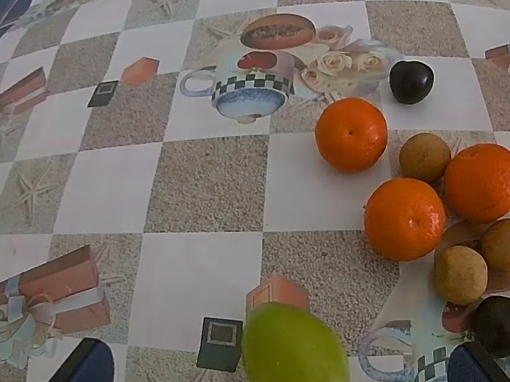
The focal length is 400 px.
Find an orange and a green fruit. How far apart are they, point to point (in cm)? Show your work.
Orange: at (402, 210), depth ≈ 16.4 cm
Green fruit: at (297, 369), depth ≈ 14.5 cm
Gap in the image plane ≈ 7.6 cm
Depth gap = 16.4 − 14.5 = 1.9 cm
Straight-line distance = √(gap in the image plane² + depth gap²) = √(7.6² + 1.9²) = 7.8 cm
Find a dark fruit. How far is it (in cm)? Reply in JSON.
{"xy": [501, 322], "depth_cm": 15.0}
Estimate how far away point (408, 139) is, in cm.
19.6
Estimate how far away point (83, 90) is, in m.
0.275
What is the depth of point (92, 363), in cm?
9.3
